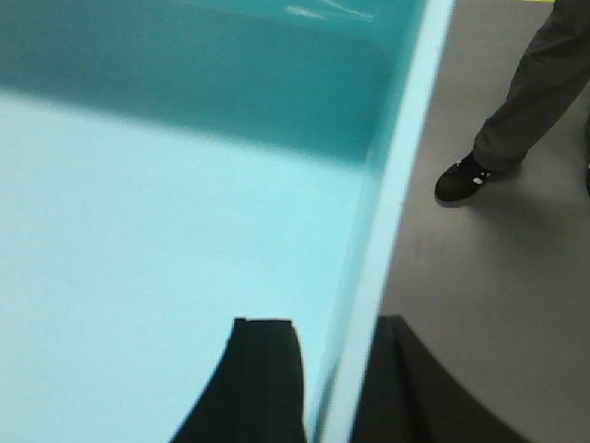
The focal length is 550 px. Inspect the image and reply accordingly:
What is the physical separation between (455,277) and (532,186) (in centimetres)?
37.8

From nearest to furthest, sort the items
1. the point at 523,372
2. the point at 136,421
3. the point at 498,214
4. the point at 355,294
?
the point at 355,294
the point at 136,421
the point at 523,372
the point at 498,214

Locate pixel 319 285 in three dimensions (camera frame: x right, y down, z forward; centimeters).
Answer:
(1.0, 2.5, 22.1)

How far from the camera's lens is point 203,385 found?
220 mm

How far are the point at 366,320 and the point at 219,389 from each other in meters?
0.027

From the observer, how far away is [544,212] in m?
1.463

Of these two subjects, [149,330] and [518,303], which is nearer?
[149,330]

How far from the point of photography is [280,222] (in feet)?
0.712

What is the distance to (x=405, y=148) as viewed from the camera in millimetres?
111

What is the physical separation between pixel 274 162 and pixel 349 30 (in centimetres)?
6.3

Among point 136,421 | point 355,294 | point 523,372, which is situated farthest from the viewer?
point 523,372

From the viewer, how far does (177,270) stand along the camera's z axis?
0.726 ft

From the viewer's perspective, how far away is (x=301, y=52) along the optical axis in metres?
0.217

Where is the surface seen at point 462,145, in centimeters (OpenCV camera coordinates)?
(50.5, -22.9, 164.5)

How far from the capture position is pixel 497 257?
1.398 m

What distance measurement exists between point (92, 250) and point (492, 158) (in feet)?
4.580

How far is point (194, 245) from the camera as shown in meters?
0.220

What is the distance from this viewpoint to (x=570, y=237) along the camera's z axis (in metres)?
1.408

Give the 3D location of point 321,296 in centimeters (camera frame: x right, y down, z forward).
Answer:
(1.1, 3.0, 22.0)

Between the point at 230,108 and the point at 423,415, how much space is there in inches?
6.11

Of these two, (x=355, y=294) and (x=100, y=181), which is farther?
(x=100, y=181)

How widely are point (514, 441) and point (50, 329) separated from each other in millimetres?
193

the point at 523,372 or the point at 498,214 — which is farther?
the point at 498,214
